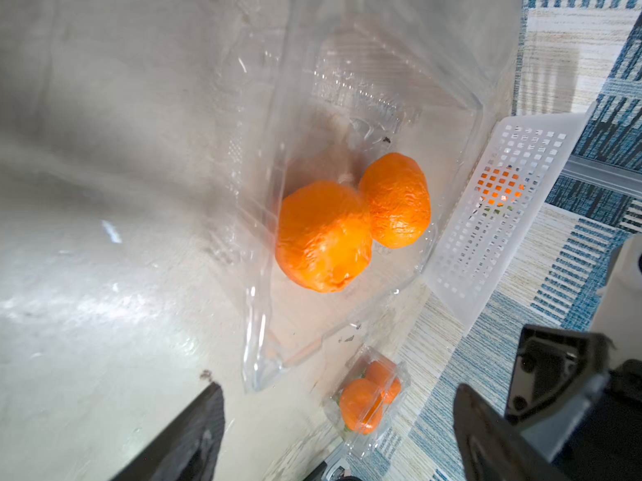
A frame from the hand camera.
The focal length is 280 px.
How wide is the white basket at (532, 142) from the gripper's point of view, in millimetres?
Answer: 109 mm.
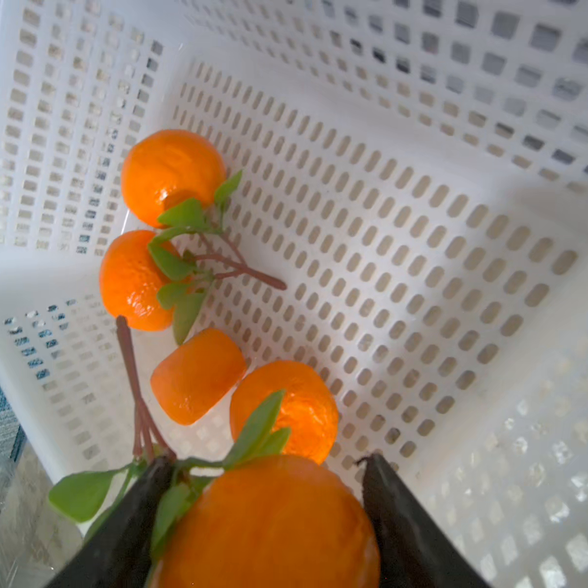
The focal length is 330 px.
How wide is the orange at (173, 166) from the gripper's point of view, in millimetres?
Answer: 39 mm.
